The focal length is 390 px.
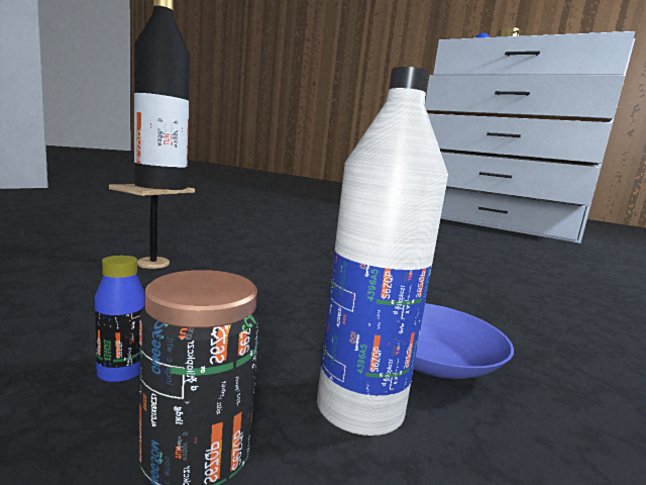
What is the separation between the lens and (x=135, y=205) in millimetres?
1293

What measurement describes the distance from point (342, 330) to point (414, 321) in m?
0.062

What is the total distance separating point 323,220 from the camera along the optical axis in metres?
1.403

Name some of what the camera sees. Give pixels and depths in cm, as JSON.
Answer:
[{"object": "jar", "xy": [197, 376], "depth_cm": 24.2}, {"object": "bottle", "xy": [160, 102], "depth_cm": 63.7}]

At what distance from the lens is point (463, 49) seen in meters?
1.541

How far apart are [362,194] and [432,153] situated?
2.49 inches

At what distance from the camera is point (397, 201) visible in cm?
29.6

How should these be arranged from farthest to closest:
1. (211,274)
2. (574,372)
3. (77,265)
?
(77,265) > (574,372) > (211,274)

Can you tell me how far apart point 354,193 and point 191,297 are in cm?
14.8

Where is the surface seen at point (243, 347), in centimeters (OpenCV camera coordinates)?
(-5.3, 7.0, 25.7)

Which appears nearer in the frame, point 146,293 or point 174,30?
point 146,293

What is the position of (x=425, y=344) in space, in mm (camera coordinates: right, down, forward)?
(138, 137, 520)

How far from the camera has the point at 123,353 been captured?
0.374 meters

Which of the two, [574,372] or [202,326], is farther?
[574,372]

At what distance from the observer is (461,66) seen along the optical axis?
1554mm

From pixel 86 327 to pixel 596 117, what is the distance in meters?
1.585

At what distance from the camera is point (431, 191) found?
301mm

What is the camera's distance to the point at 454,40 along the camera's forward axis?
155.4cm
